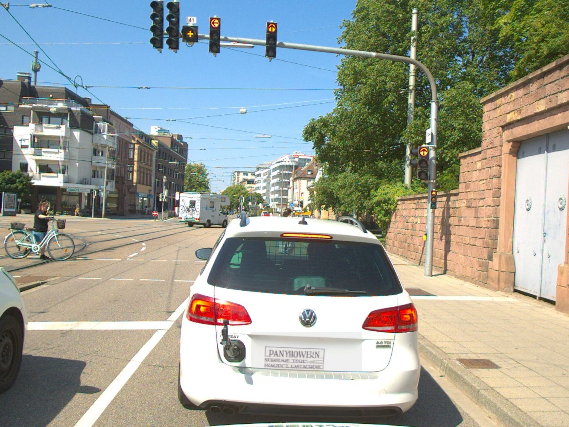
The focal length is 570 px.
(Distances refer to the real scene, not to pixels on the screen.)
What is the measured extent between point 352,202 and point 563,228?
30.3 metres

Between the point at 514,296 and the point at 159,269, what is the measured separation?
8.18m

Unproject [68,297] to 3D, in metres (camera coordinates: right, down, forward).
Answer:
(-3.58, 1.33, 9.51)

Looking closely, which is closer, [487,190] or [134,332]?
[134,332]

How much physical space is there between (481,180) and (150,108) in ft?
108

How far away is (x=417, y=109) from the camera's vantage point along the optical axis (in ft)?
85.9

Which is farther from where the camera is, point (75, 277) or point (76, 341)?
point (75, 277)

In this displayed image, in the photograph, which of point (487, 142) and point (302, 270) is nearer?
point (302, 270)

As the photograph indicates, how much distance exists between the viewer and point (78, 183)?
70.0 m

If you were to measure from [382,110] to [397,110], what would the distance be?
1.63 meters

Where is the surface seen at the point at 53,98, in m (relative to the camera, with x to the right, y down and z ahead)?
(-29.31, -13.93, 72.66)

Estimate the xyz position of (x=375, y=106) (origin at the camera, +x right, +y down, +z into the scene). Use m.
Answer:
(3.90, -4.35, 24.60)

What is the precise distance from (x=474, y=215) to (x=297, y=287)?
34.5 ft

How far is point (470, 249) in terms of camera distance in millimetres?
13427

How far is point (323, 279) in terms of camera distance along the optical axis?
146 inches

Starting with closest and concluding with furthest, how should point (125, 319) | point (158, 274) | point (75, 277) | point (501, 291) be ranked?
point (125, 319) < point (501, 291) < point (75, 277) < point (158, 274)

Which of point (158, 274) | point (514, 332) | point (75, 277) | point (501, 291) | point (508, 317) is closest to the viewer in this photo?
point (514, 332)

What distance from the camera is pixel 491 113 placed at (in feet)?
40.8

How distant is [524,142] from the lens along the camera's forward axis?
11.4 meters

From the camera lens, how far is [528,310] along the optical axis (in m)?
9.01

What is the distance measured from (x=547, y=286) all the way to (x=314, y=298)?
8000 millimetres

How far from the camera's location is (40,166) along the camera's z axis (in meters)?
69.8

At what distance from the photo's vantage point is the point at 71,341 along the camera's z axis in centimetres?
647
